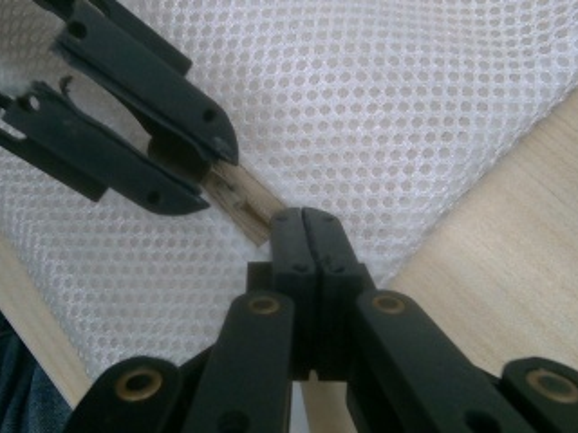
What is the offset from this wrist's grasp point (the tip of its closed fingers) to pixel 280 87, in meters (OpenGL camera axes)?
(-0.004, 0.044, -0.002)

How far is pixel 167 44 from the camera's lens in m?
0.084

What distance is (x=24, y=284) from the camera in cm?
12.3

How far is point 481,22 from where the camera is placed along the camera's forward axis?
4.56 inches

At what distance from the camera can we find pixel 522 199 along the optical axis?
11.2cm

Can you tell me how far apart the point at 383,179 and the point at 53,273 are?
10.1cm

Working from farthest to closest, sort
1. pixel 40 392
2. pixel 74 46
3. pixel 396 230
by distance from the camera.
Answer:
1. pixel 40 392
2. pixel 396 230
3. pixel 74 46

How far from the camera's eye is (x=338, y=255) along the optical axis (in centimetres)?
7.4

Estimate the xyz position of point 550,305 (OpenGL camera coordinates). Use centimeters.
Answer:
(6.9, -2.4, -10.8)

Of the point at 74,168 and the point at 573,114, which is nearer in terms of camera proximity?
the point at 74,168

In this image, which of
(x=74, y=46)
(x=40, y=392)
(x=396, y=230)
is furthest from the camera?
(x=40, y=392)

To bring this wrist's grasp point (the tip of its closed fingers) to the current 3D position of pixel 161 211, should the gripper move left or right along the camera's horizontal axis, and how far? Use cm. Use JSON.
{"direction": "left", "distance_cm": 2.9}

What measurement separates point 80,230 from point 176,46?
0.065 m

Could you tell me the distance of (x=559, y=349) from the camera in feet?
0.349

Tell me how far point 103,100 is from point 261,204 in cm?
6.1

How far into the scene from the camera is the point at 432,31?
0.116 metres

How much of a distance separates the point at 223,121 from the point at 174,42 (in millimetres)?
56

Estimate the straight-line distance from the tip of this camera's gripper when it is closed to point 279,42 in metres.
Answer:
0.060

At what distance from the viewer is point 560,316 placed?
0.107 metres

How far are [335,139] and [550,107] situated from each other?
5.7cm

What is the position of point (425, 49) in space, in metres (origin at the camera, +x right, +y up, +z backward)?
(0.039, 0.048, -0.114)

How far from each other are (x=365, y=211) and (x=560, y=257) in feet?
0.176

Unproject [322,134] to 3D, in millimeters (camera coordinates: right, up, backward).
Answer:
(9, 23, -112)

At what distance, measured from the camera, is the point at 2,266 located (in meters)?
0.125

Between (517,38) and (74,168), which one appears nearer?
(74,168)

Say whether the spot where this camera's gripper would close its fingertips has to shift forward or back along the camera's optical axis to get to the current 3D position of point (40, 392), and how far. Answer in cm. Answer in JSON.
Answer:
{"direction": "forward", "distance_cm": 7.5}

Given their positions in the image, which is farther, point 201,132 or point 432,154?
point 432,154
